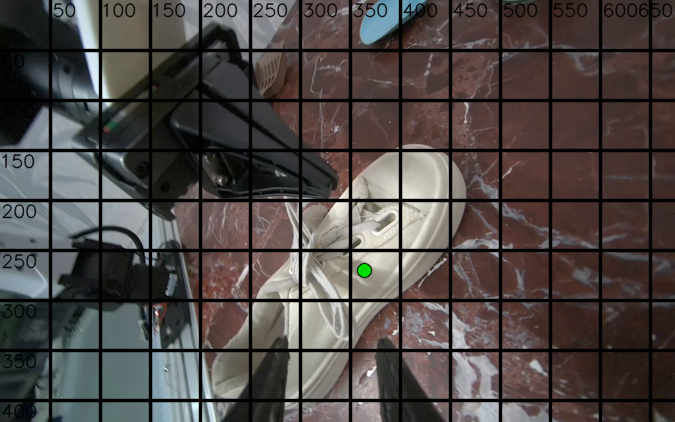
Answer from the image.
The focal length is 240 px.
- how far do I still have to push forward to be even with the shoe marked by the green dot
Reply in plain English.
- 3.0 inches or so.
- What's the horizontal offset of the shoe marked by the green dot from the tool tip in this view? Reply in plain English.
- That's 1.1 inches to the right.
